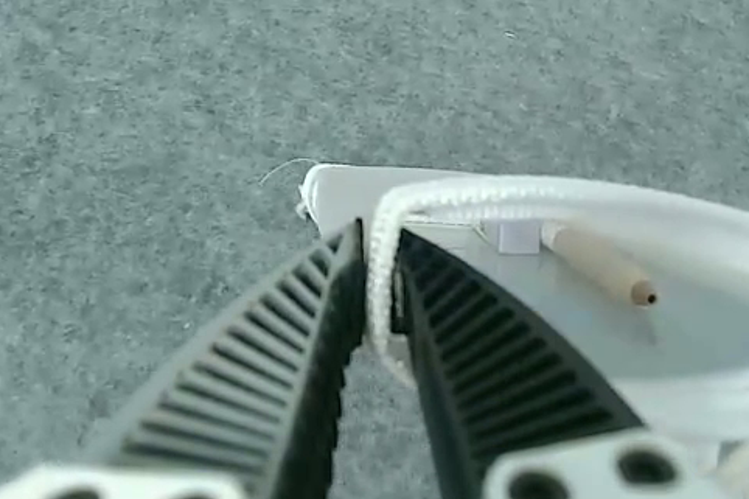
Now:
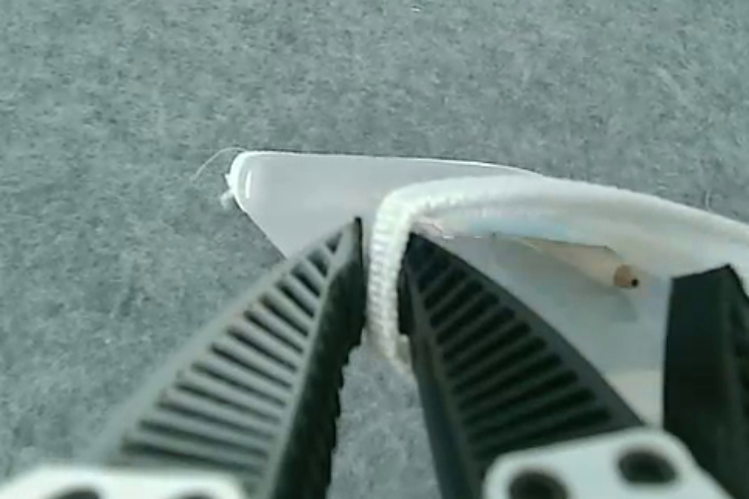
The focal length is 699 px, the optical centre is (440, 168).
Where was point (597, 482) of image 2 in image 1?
on the gripper
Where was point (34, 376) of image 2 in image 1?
[114, 351]
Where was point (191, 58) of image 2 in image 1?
[291, 58]
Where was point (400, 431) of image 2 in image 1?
hidden
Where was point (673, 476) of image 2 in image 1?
on the gripper
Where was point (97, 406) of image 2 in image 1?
hidden
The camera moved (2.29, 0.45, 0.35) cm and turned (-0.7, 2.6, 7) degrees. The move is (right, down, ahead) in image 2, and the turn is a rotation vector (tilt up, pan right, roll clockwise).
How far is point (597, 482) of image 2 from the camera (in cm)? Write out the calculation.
In image 1: it moves with the camera, so can't triangulate
Estimated depth ~ 7.3 cm
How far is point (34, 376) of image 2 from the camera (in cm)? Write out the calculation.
In image 1: (114, 351)
Lens distortion: small
With the camera's turn undone = (114, 351) rotated by (0.7, -2.6, -7) degrees = (101, 387)
Parallax in x = 101 - 34 = 67 px
Pixels from centre = 101 - 440 = -339 px
Depth = (focal length * move right - pixels from centre * move ahead) / parallax = (699 * 2.29 - (-339) * 0.35) / 67 = (1600.71 - (-118.65)) / 67 = 1719.36 / 67 = 25.7 cm
